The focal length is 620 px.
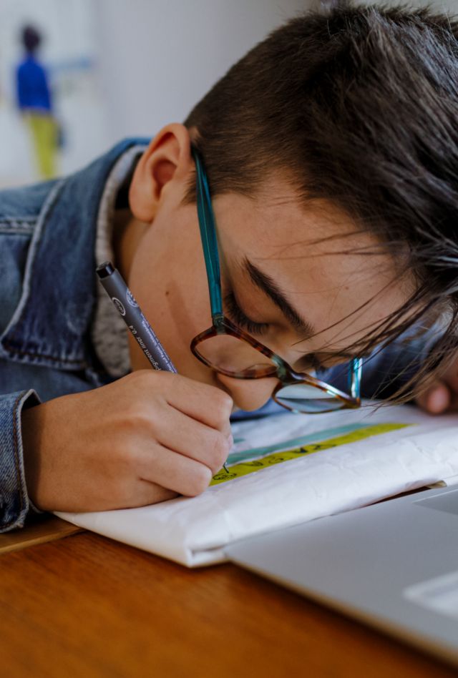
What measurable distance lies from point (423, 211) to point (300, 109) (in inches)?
6.5

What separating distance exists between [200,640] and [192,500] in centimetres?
15

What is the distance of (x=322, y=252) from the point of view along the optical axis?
1.58ft

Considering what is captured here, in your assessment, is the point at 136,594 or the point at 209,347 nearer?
the point at 136,594

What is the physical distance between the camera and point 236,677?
23 centimetres

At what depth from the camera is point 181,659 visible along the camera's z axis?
25cm

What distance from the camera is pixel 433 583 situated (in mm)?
283

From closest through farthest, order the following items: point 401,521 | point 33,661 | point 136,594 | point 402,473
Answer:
1. point 33,661
2. point 136,594
3. point 401,521
4. point 402,473

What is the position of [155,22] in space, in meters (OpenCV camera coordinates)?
(-0.22, -0.94, 1.82)

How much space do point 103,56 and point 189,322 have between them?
4.66ft

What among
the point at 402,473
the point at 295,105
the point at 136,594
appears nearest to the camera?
the point at 136,594

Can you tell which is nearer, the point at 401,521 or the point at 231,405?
the point at 401,521

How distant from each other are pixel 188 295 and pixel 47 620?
33 cm

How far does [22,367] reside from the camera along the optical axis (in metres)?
0.68

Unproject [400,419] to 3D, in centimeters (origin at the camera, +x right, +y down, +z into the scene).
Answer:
(19, 9, 67)

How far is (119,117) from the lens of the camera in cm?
181

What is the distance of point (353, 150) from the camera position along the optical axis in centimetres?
45

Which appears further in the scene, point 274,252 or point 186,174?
point 186,174

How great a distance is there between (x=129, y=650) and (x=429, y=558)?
6.1 inches

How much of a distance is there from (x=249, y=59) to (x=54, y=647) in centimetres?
60

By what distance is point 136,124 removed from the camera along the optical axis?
185 cm

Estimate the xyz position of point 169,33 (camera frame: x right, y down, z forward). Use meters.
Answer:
(-0.18, -0.92, 1.85)

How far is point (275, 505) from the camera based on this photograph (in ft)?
1.24
